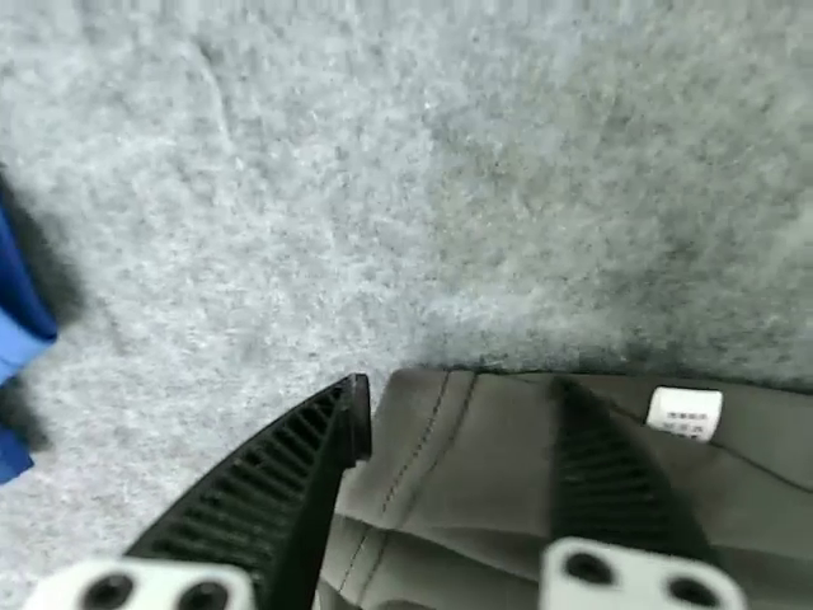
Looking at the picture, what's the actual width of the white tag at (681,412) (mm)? 12
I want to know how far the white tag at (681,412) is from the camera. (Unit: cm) 14
